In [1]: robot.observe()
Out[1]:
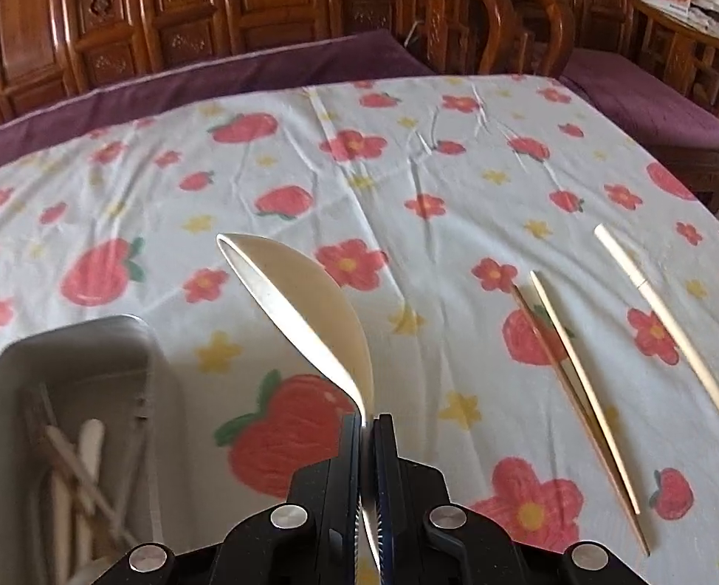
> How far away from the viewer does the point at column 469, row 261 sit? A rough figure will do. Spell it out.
Thirty-four centimetres
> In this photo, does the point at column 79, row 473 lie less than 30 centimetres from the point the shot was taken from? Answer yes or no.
Yes
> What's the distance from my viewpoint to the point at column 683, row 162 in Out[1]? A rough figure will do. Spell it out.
Eighty-four centimetres
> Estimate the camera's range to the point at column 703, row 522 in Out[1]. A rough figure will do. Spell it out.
Nineteen centimetres
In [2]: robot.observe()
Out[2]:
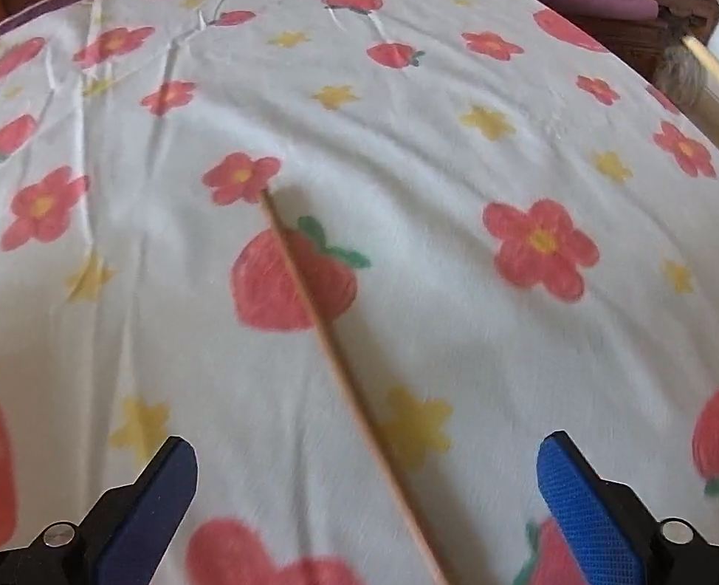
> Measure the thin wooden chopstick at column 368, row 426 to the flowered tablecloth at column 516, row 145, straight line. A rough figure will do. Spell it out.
Sixteen centimetres
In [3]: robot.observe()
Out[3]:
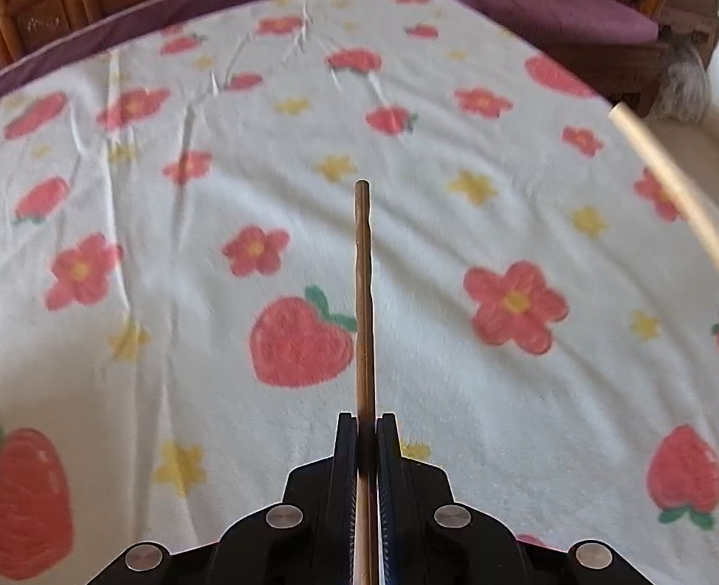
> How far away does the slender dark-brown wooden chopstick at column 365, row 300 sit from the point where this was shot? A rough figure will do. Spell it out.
Fifteen centimetres
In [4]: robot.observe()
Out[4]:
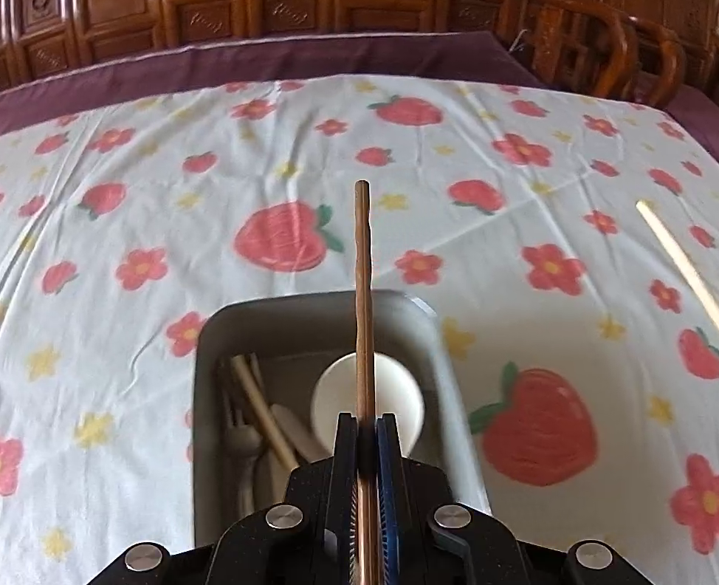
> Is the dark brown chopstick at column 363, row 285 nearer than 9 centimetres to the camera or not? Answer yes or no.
No
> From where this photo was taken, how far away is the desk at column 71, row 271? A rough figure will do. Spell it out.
Thirty-two centimetres
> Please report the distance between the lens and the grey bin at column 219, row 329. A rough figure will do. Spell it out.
Twenty-three centimetres
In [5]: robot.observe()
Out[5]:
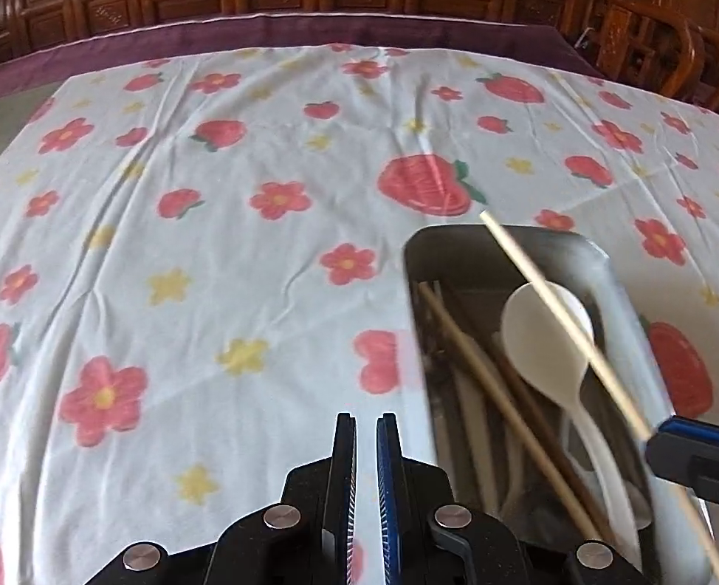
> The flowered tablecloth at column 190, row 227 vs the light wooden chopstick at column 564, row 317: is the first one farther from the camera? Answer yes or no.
Yes
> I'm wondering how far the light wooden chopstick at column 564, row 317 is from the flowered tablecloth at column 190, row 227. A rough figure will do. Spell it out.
Twenty-five centimetres
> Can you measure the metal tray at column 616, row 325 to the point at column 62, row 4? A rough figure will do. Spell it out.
One hundred forty-eight centimetres
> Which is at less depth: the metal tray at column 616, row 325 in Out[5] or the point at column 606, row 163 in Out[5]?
The metal tray at column 616, row 325 in Out[5]
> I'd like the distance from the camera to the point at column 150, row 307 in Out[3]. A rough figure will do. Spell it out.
Twenty-two centimetres
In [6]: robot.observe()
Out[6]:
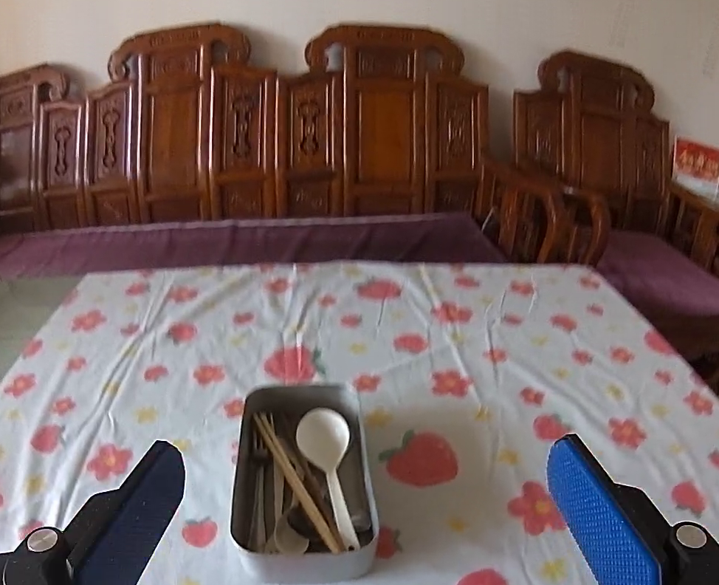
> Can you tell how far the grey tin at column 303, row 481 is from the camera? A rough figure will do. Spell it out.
Forty-two centimetres
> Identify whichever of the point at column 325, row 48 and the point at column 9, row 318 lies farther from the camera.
The point at column 325, row 48
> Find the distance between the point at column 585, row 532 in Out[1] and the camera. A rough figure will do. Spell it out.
Twenty centimetres
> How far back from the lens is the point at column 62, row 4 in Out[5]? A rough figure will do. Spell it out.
Ninety centimetres
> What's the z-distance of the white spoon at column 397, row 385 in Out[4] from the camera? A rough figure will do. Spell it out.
Twenty-three centimetres
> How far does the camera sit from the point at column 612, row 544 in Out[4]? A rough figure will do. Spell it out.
Twenty centimetres
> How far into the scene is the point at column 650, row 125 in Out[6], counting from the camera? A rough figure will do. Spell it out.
One hundred forty-two centimetres
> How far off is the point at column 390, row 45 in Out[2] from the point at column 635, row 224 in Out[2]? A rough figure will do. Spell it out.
Nineteen centimetres
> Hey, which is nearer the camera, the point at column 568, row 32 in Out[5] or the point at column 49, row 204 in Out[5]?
The point at column 49, row 204 in Out[5]
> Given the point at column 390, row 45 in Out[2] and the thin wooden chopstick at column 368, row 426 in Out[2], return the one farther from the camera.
The point at column 390, row 45 in Out[2]
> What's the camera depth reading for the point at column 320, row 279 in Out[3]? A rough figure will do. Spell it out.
Twenty-three centimetres
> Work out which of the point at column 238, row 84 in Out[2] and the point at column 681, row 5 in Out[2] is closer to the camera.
The point at column 238, row 84 in Out[2]
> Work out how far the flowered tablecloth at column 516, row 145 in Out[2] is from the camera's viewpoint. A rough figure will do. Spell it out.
Twenty-two centimetres
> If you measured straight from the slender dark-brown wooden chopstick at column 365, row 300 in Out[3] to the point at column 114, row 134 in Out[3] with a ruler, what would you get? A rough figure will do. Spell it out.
Twenty-nine centimetres
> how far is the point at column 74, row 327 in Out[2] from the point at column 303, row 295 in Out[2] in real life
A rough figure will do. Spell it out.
Nine centimetres
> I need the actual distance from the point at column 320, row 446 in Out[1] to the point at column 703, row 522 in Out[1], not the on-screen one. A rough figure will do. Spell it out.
Twenty-four centimetres
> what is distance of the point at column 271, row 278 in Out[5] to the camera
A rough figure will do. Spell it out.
Twenty-eight centimetres
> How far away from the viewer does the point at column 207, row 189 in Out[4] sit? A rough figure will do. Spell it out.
Thirty-eight centimetres
